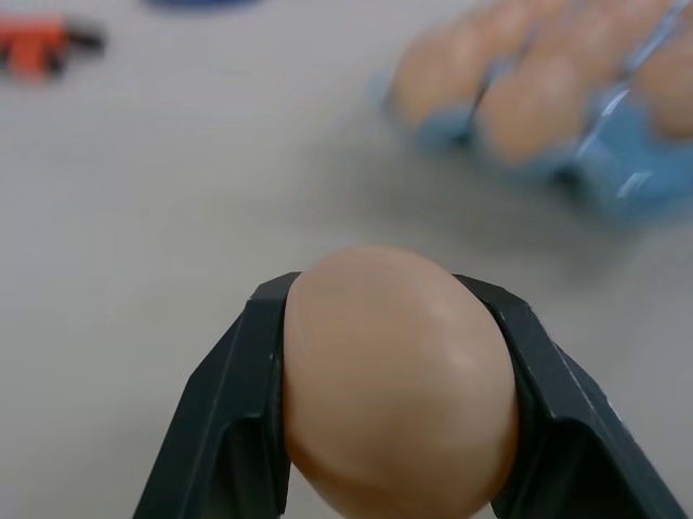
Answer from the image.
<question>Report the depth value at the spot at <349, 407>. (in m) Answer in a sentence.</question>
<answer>The spot at <349, 407> lies at roughly 0.059 m from the camera.</answer>
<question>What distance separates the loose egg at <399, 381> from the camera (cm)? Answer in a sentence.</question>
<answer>The camera sees the loose egg at <399, 381> at a depth of 5.8 cm.</answer>
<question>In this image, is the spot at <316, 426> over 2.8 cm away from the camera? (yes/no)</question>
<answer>Yes.</answer>
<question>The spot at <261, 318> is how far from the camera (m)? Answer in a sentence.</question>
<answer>Relative to the camera, the spot at <261, 318> sits at a depth of 0.070 m.</answer>
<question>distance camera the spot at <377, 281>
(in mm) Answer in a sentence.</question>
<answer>Along the camera's viewing axis, the spot at <377, 281> is 68 mm out.</answer>
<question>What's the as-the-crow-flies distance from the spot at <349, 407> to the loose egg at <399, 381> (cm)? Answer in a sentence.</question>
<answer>A straight line from the spot at <349, 407> to the loose egg at <399, 381> would be 0.8 cm long.</answer>
